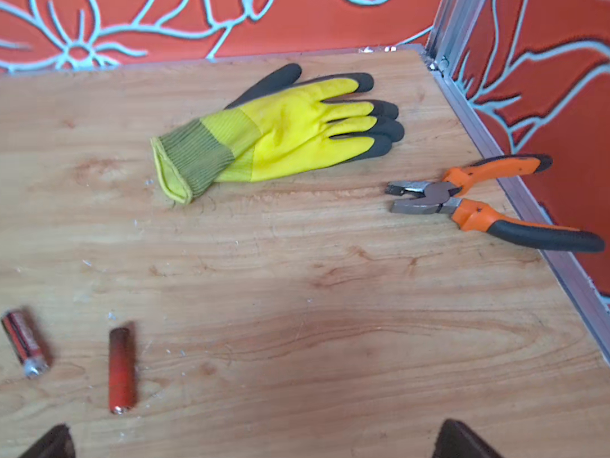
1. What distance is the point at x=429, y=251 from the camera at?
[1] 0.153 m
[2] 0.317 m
2
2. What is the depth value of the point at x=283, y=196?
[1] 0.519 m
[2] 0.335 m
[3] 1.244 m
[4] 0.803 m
2
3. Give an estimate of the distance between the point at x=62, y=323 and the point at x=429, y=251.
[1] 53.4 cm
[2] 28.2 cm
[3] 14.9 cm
2
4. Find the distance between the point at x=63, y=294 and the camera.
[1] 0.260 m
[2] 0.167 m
1
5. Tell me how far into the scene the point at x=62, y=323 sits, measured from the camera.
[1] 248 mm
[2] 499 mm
1
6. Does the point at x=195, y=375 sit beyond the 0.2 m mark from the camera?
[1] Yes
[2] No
1
